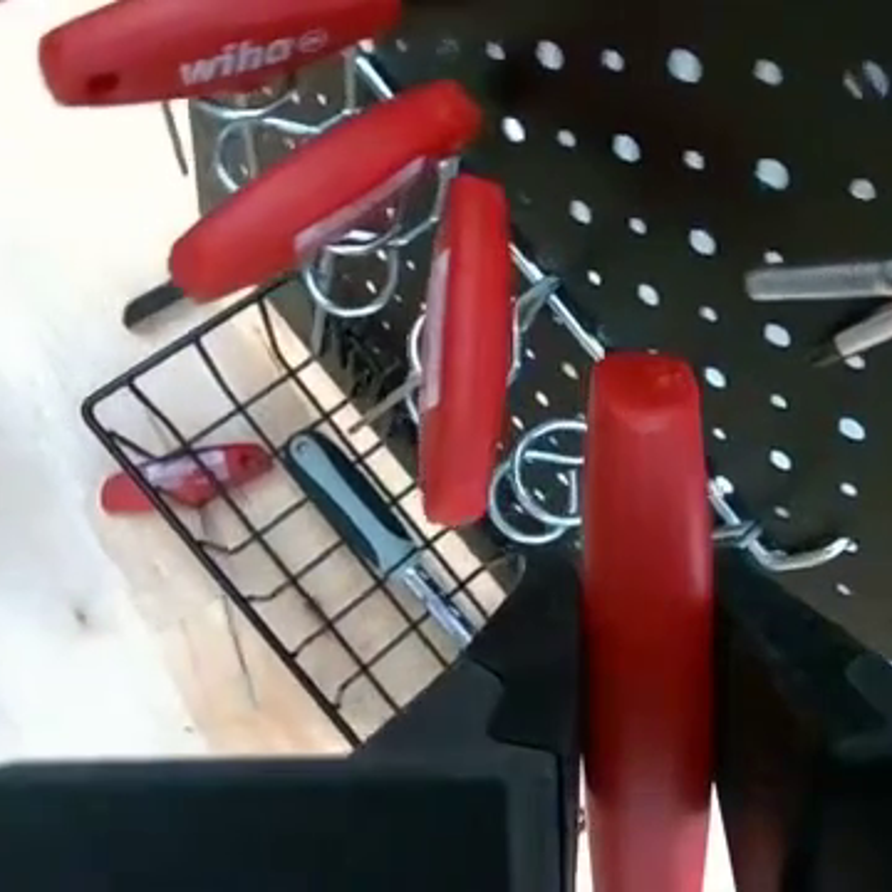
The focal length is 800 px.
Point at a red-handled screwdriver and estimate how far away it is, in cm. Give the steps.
Position in the image: (464, 296)
Edge pixels: (457, 524), (477, 176)
Apparent span = √((477 − 457)² + (524 − 176)²) = 349 px
Actual span ≈ 7.5 cm
Depth = focal length × actual span / apparent span = 800 × 7.5 / 349 = 17.2 cm
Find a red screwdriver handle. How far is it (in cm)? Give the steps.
Position in the image: (152, 50)
Edge pixels: (40, 53), (333, 53)
Apparent span = 333 − 40 = 293 px
Actual span ≈ 5.8 cm
Depth = focal length × actual span / apparent span = 800 × 5.8 / 293 = 15.8 cm
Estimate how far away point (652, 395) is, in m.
0.090
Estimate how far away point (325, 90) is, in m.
0.227
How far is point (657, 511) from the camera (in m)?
0.088
